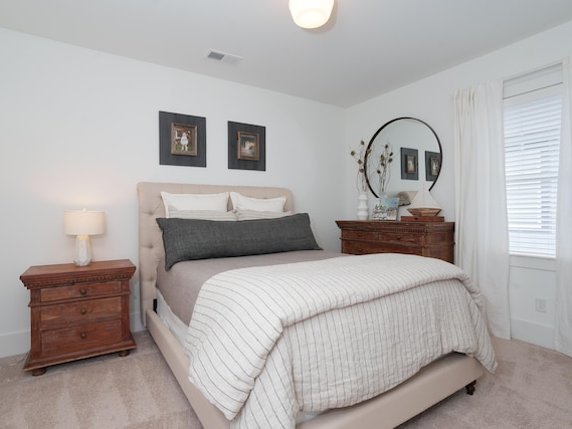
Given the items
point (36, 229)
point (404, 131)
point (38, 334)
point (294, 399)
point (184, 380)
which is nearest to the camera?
point (294, 399)

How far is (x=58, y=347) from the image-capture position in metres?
2.04

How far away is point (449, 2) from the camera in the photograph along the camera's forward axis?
2097 mm

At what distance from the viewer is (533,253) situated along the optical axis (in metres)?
2.63

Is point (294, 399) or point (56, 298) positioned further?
point (56, 298)

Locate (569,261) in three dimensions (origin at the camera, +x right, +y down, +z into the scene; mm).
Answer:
(2059, 344, 2344)

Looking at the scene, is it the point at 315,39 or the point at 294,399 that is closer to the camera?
the point at 294,399

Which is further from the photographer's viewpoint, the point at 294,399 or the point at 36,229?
the point at 36,229

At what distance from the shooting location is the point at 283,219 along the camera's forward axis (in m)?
2.82

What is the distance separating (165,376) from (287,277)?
125 cm

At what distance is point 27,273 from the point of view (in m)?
2.01

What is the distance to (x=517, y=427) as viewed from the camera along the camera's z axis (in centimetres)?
153

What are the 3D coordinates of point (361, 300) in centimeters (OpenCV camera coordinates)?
(31, 35, 129)

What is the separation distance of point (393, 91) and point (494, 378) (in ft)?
9.63

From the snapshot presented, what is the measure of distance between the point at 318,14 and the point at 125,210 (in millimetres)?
2173

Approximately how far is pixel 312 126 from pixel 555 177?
2.42 m

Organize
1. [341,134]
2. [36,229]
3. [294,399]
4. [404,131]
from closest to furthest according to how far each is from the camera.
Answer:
[294,399] < [36,229] < [404,131] < [341,134]

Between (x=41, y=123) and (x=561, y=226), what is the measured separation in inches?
159

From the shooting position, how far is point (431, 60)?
293 cm

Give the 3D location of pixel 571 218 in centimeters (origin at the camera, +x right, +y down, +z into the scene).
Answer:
(207, 3, 234)

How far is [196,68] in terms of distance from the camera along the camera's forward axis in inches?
118

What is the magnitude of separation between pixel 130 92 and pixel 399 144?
2806mm

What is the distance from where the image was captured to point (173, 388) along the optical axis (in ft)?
6.04
